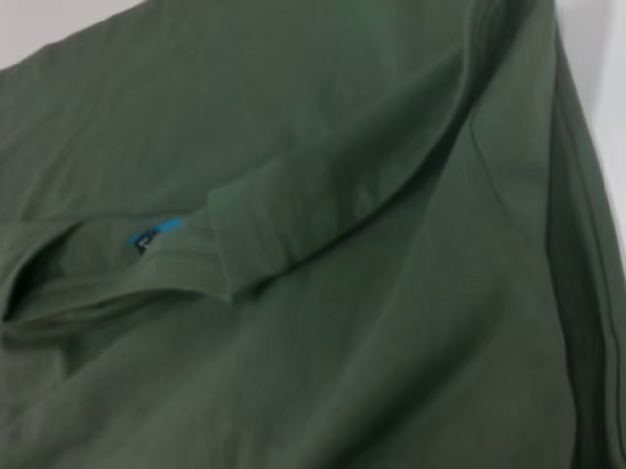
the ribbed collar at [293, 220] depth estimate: 28.1 cm
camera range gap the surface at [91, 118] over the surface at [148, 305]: 11.1 cm
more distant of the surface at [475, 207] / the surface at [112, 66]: the surface at [112, 66]
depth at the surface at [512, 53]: 27.0 cm
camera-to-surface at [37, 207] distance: 39.7 cm
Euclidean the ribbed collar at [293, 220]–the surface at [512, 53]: 12.5 cm
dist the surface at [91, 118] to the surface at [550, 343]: 34.1 cm
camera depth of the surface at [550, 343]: 21.0 cm
